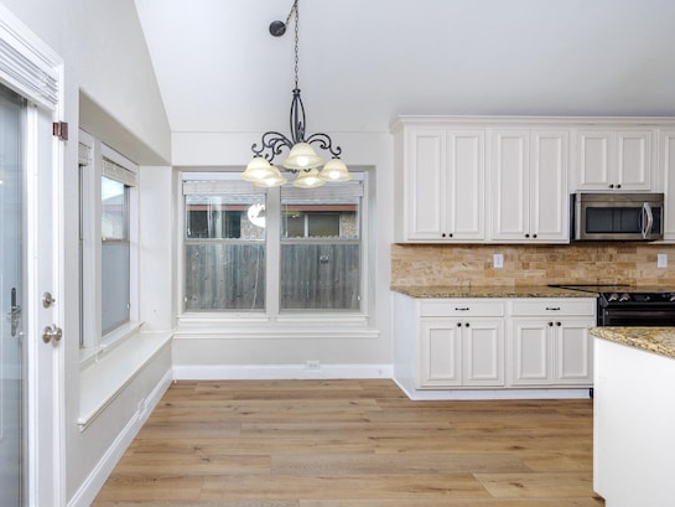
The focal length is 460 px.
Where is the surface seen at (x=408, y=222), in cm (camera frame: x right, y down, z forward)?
(60, -27, 397)

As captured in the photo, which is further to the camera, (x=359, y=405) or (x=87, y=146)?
(x=359, y=405)

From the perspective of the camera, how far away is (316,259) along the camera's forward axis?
4.50 m

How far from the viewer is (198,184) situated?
14.5ft

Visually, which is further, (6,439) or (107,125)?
(107,125)

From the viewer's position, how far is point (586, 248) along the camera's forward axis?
14.6ft

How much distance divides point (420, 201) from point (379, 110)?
898 millimetres

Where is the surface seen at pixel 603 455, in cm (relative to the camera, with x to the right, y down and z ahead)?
(123, 94, 214)

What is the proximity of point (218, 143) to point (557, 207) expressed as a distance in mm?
3075

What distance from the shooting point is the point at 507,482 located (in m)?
2.44

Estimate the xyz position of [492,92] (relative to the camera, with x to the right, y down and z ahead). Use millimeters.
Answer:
(1312, -1368, 3968)

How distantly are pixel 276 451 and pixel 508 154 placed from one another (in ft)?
9.97

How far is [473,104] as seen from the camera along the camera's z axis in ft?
13.3

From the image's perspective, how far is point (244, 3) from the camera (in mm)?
3209

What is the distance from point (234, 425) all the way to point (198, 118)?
2.64 meters

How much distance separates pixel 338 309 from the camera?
14.9ft

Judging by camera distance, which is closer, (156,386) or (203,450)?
(203,450)

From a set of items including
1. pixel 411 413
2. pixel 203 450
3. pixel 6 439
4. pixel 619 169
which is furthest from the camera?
pixel 619 169

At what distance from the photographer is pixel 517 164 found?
402cm

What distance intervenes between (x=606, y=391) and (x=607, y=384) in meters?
0.03

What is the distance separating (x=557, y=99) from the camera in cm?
406

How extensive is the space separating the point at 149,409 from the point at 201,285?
4.70 feet

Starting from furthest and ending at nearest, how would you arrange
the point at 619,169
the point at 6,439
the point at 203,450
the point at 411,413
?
1. the point at 619,169
2. the point at 411,413
3. the point at 203,450
4. the point at 6,439
